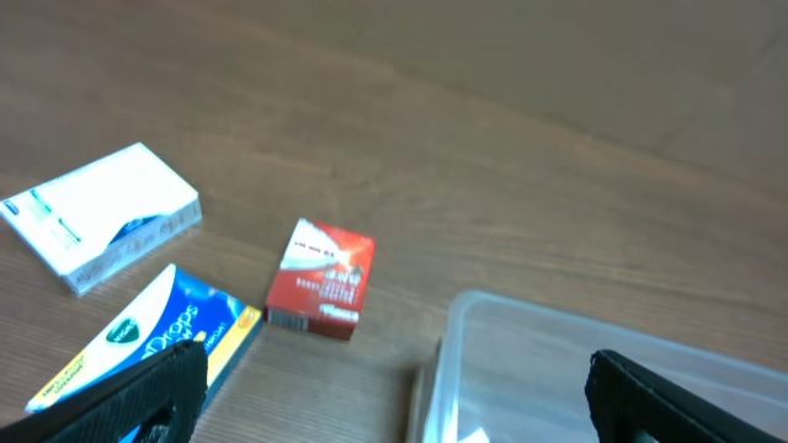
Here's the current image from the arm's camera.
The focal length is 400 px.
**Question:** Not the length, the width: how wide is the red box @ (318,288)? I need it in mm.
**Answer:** 69

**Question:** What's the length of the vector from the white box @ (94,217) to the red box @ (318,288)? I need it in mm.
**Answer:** 175

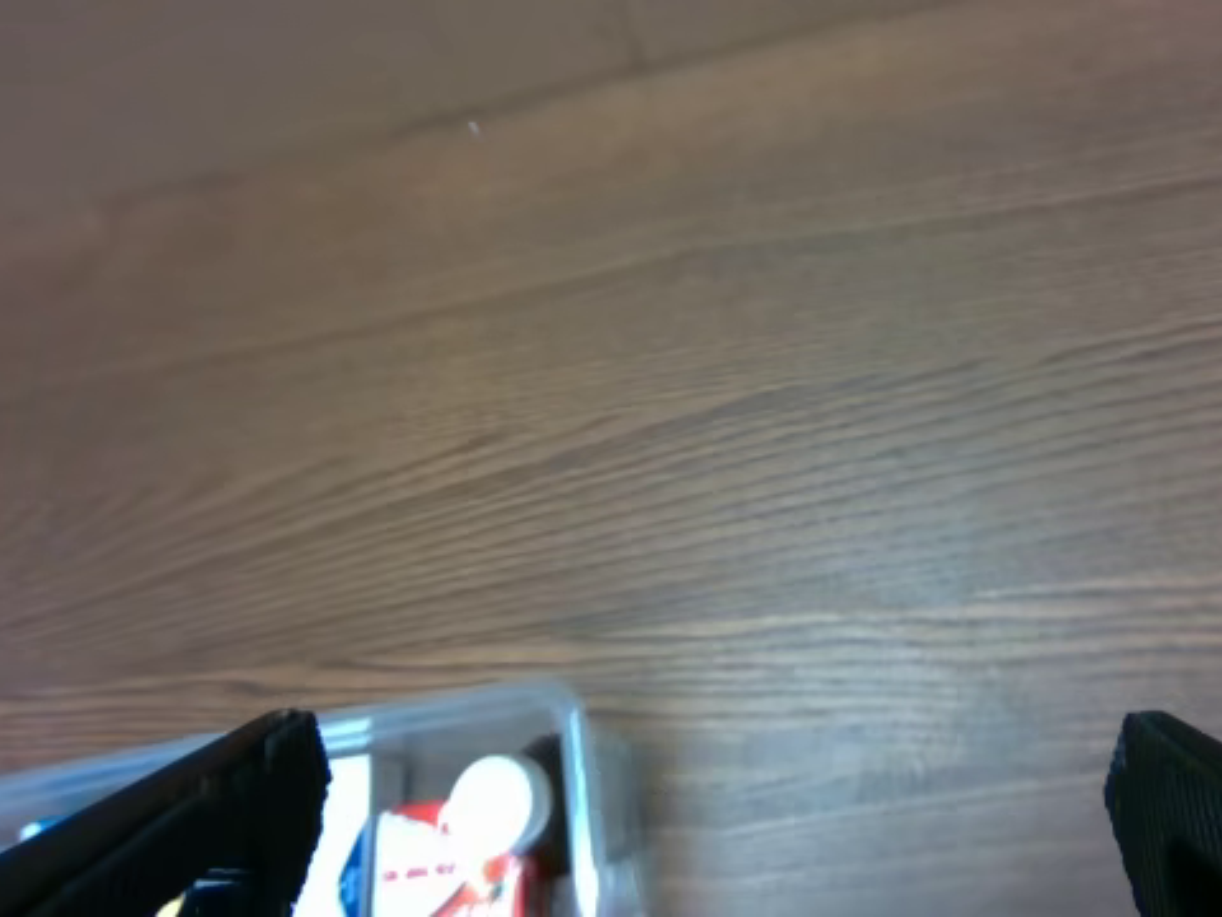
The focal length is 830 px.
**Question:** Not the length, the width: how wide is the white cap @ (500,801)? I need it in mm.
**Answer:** 35

